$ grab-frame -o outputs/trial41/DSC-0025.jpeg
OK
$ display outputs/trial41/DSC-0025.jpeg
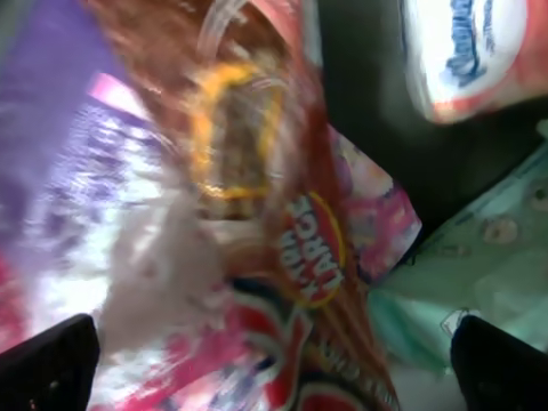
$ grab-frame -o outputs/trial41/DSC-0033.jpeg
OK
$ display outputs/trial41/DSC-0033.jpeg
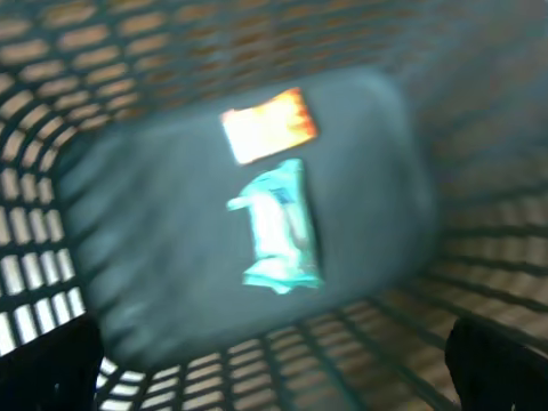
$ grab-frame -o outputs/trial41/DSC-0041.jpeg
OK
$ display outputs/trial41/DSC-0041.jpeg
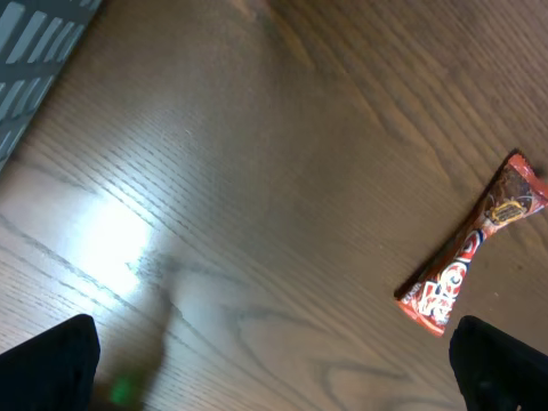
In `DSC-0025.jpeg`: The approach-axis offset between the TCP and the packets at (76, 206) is 1.3 centimeters.
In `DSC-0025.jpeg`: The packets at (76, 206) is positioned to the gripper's left.
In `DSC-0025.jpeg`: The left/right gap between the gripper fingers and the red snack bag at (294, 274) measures 0.6 centimeters to the right.
